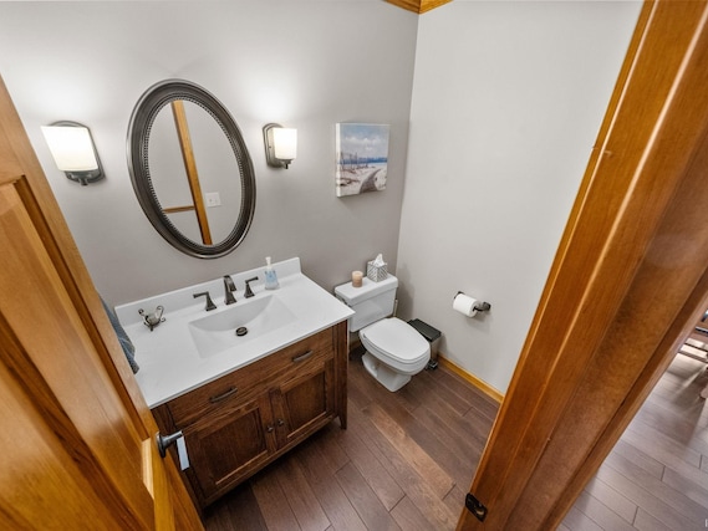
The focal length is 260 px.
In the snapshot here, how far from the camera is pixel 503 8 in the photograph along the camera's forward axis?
4.23ft

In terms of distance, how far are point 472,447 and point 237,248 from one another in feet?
5.58

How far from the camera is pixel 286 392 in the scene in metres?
1.19

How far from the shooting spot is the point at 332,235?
1746mm

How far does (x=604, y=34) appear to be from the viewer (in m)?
1.08

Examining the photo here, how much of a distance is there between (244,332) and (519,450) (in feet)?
3.57

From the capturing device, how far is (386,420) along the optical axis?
5.38 ft

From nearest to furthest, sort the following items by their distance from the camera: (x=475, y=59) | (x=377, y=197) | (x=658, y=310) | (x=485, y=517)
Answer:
(x=658, y=310) → (x=485, y=517) → (x=475, y=59) → (x=377, y=197)

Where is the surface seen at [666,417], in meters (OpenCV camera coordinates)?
(1.85, 0.91, 1.72)

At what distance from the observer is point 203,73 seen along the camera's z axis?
108cm

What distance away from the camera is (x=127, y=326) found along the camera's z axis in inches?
44.5

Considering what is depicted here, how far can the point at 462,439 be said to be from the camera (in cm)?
157

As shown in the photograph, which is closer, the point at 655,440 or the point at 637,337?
the point at 637,337

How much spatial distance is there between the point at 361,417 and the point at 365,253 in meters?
1.08

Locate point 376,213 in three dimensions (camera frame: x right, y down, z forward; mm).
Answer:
(148, -378, 1926)

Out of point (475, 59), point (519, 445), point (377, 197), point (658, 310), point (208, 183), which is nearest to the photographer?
point (658, 310)

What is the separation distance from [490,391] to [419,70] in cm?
214

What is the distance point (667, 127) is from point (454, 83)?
1.53 meters

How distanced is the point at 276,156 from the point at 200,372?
1.01 m

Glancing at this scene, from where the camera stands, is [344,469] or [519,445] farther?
[344,469]

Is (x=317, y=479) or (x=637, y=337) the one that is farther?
(x=317, y=479)

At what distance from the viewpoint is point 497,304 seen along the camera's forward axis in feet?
5.49

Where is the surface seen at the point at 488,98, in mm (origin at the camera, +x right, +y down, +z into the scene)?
(696, -879, 1448)
